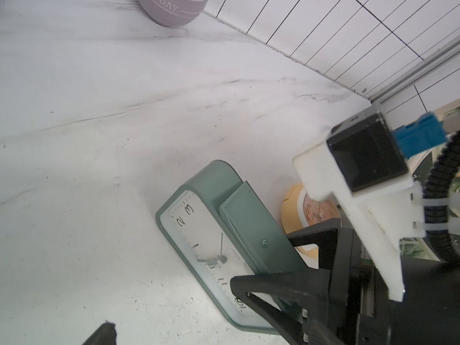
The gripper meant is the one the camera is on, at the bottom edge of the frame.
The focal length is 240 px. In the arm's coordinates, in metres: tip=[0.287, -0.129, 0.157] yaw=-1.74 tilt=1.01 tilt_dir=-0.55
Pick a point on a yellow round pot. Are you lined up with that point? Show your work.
Yellow round pot: at (294, 206)
Where the gripper would land if lowered vertically: (123, 323)
Offset right in the picture ≈ 0.200 m
Offset up in the picture ≈ 0.134 m
Picture right, in the arm's axes = (cos(yaw), sin(yaw)) = (cos(-1.74), sin(-1.74)) = (-0.168, -0.986)
Picture up, in the arm's axes = (-sin(yaw), cos(yaw)) = (0.986, -0.168)
Move = offset right · picture right + offset up · picture up = 0.200 · (-0.168, -0.986) + 0.134 · (0.986, -0.168) = (0.099, -0.220) m
Target = tip + move = (0.287, -0.129) + (0.099, -0.220) = (0.386, -0.349) m
Distance to move = √(0.099² + (-0.220)²) = 0.241 m
Lined up (within 0.02 m)? 0.241 ≥ 0.02, so no
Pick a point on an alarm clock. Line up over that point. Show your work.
Alarm clock: at (200, 232)
Where the gripper would land if lowered vertically: (123, 323)
Offset right in the picture ≈ 0.046 m
Offset up in the picture ≈ 0.071 m
Picture right, in the arm's axes = (cos(yaw), sin(yaw)) = (cos(-1.74), sin(-1.74)) = (-0.168, -0.986)
Picture up, in the arm's axes = (-sin(yaw), cos(yaw)) = (0.986, -0.168)
Move = offset right · picture right + offset up · picture up = 0.046 · (-0.168, -0.986) + 0.071 · (0.986, -0.168) = (0.062, -0.057) m
Target = tip + move = (0.287, -0.129) + (0.062, -0.057) = (0.349, -0.186) m
Distance to move = √(0.062² + (-0.057)²) = 0.084 m
Already lined up (within 0.02 m)? 0.084 ≥ 0.02, so no
